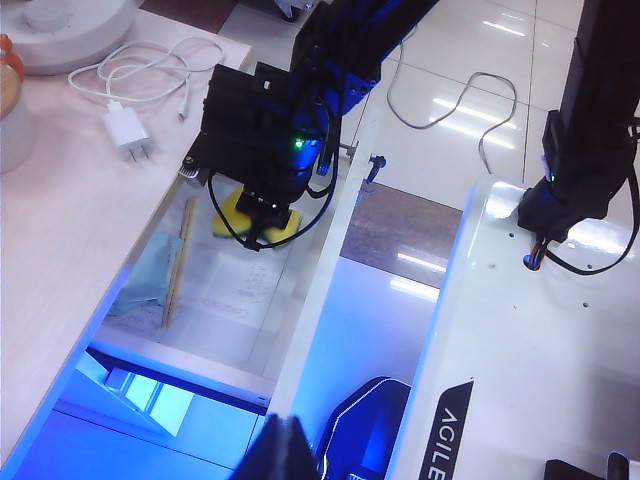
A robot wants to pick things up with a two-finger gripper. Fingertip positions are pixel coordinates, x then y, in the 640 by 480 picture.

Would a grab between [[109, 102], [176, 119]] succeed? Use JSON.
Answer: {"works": false, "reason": "slips"}

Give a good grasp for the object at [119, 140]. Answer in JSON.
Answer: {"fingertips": [[99, 138], [150, 124]]}

